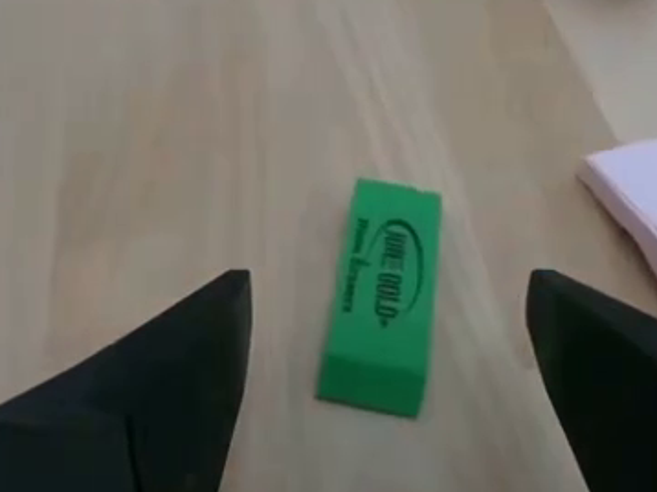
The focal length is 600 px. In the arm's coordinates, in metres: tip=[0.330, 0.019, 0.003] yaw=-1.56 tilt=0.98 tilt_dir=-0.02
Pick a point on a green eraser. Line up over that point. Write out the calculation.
Green eraser: pixel (375, 362)
Where the gripper would land: (382, 312)
Offset right in the picture ≈ -0.001 m
Offset up in the picture ≈ -0.010 m
Picture right, in the arm's axes = (cos(yaw), sin(yaw)) = (cos(-1.56), sin(-1.56)) = (0.011, -1.000)
Picture up, in the arm's axes = (-sin(yaw), cos(yaw)) = (1.000, 0.011)
Move = offset right · picture right + offset up · picture up = -0.001 · (0.011, -1.000) + (-0.010) · (1.000, 0.011) = (-0.010, 0.001) m
New position = tip + move = (0.330, 0.019) + (-0.010, 0.001) = (0.320, 0.020) m
Length of the move = √((-0.010)² + 0.001²) = 0.010 m
Already lined up (within 0.02 m)? 0.010 < 0.02, so yes
